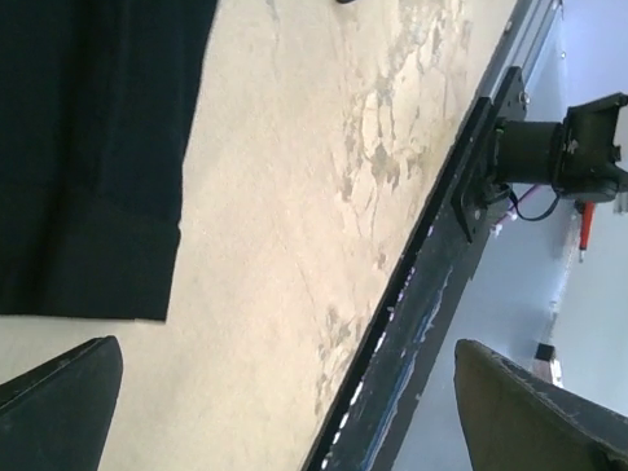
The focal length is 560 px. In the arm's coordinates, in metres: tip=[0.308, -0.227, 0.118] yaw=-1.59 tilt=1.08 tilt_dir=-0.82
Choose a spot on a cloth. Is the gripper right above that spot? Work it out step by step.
Cloth: at (86, 14)
Going straight down, the gripper lands at: (91, 297)
Error right in the picture ≈ 0.003 m
Error up in the picture ≈ 0.097 m
Picture right, in the arm's axes = (cos(yaw), sin(yaw)) = (cos(-1.59), sin(-1.59)) = (-0.019, -1.000)
Picture up, in the arm's axes = (-sin(yaw), cos(yaw)) = (1.000, -0.019)
Move = error right · picture right + error up · picture up = 0.003 · (-0.019, -1.000) + 0.097 · (1.000, -0.019) = (0.097, -0.005) m
New position = tip + move = (0.308, -0.227) + (0.097, -0.005) = (0.405, -0.232) m
Distance to move = √(0.097² + (-0.005)²) = 0.097 m
Lined up (within 0.02 m)? 0.097 ≥ 0.02, so no
